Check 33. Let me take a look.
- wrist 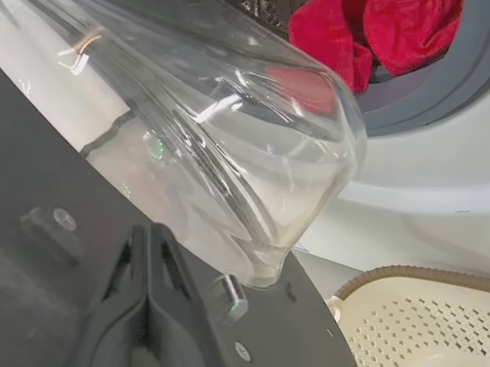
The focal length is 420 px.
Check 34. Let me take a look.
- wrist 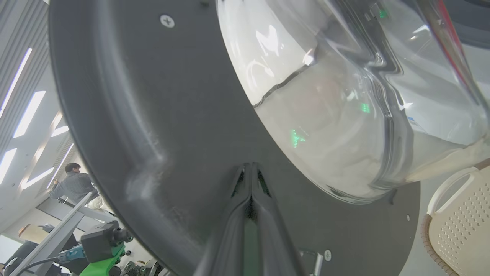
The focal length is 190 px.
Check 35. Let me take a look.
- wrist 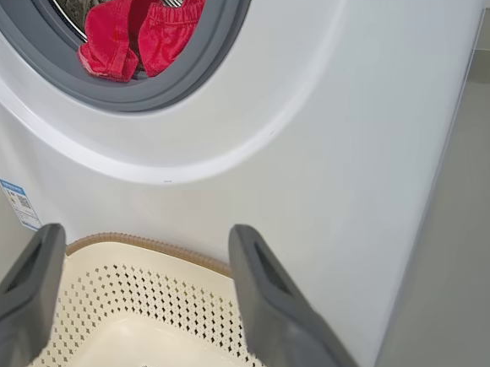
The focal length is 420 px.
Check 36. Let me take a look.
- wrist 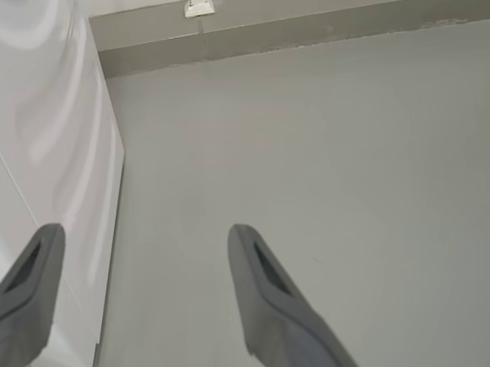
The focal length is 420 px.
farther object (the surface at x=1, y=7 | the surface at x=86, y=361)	The surface at x=86, y=361
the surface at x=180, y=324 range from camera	48.6 centimeters
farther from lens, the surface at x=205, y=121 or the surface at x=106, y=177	The surface at x=205, y=121
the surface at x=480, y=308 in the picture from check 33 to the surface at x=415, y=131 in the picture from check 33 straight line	18.7 centimeters
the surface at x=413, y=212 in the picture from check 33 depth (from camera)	39.9 centimeters
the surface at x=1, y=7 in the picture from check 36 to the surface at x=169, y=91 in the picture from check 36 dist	58.7 centimeters
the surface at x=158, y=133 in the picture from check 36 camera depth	76.0 centimeters
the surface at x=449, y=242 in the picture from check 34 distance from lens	28.5 centimeters
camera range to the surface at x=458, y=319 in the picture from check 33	45.1 centimeters
